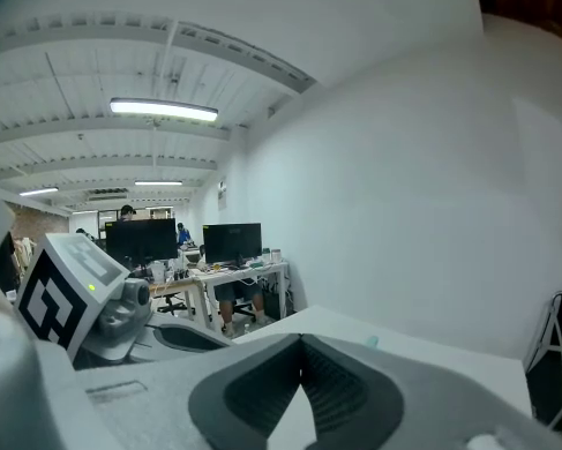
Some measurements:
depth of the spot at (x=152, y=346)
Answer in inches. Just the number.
4.2
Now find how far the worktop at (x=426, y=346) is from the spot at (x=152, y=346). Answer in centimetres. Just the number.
67.5
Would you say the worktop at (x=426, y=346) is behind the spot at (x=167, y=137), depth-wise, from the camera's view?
no
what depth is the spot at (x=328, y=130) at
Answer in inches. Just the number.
60.9
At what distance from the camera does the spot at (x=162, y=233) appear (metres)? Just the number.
1.449
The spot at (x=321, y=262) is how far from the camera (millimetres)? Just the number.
1671
